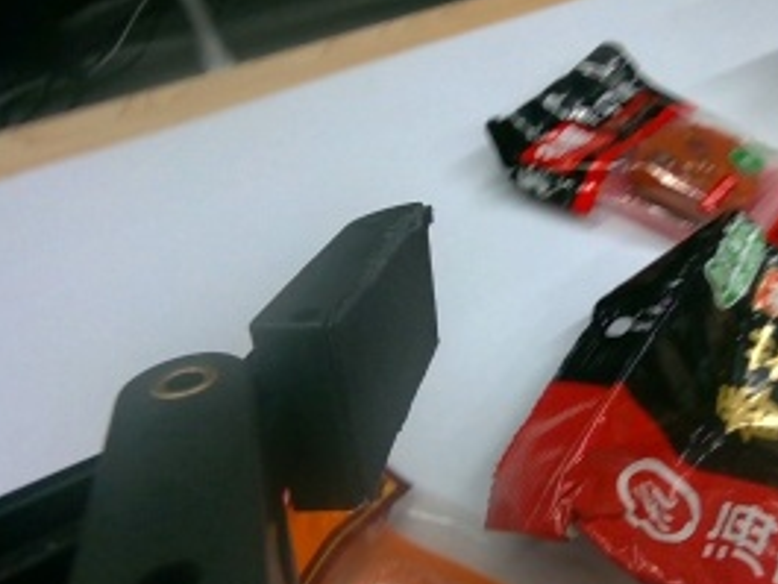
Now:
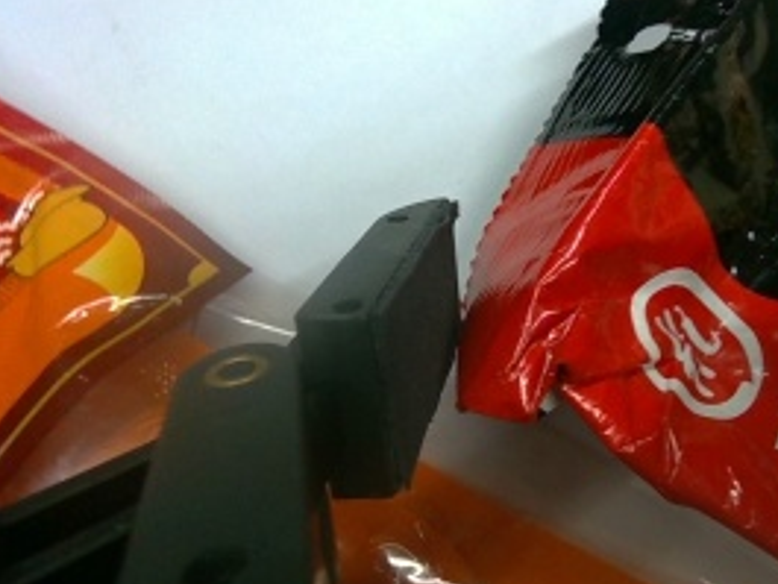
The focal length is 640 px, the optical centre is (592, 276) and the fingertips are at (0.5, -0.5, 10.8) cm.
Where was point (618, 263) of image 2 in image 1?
[609, 458]
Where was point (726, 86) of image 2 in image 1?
[665, 353]
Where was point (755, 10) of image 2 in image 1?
[679, 308]
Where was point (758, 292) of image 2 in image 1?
[699, 469]
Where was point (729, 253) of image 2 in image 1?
[679, 448]
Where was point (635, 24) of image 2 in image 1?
[612, 317]
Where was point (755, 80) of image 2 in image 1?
[682, 349]
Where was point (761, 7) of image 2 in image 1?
[683, 306]
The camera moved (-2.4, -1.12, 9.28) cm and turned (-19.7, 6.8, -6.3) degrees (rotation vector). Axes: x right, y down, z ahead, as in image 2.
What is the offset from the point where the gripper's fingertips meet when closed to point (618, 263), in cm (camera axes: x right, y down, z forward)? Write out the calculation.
Match in image 1: (609, 458)
Lens distortion: small
Without the rotation = (609, 458) rotated by (19.7, -6.8, 6.3) degrees = (526, 230)
Parallax in x = 526 - 618 = -92 px
Pixels from centre = 526 - 592 = -66 px
Depth = (focal length · move right - pixels from centre · move ahead) / parallax = (640 · (-2.4) - (-66) · 9.28) / (-92) = (-1536 - (-612.48)) / (-92) = -923.52 / (-92) = 10.0 cm
Right of the camera = (x - centre x) · depth / focal length = (618 - 592) · 10.0 / 640 = 0.4 cm
Down from the camera = (y - centre y) · depth / focal length = (263 - 276) · 10.0 / 640 = -0.2 cm
From the fingertips = (right, down, depth) - fingertips = (0.4, -0.2, 10.0) - (0.5, -0.5, 10.8) = (-0.1, 0.3, -0.8) cm
Would the fingertips close on that exact spot? yes
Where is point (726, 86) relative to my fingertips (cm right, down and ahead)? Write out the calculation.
Match in image 1: (665, 353)
Lens distortion: small
Without the rotation = (665, 353) rotated by (19.7, -6.8, 6.3) degrees = (592, 134)
Parallax in x = 592 - 726 = -134 px
Pixels from centre = 592 - 592 = 0 px
Depth = (focal length · move right - pixels from centre · move ahead) / parallax = (640 · (-2.4) - 0 · 9.28) / (-134) = (-1536 - 0) / (-134) = -1536 / (-134) = 11.5 cm
Right of the camera = (x - centre x) · depth / focal length = (726 - 592) · 11.5 / 640 = 2.4 cm
Down from the camera = (y - centre y) · depth / focal length = (86 - 276) · 11.5 / 640 = -3.4 cm
From the fingertips = (right, down, depth) - fingertips = (2.4, -3.4, 11.5) - (0.5, -0.5, 10.8) = (1.9, -2.9, 0.7) cm
Would the fingertips close on that exact spot? no
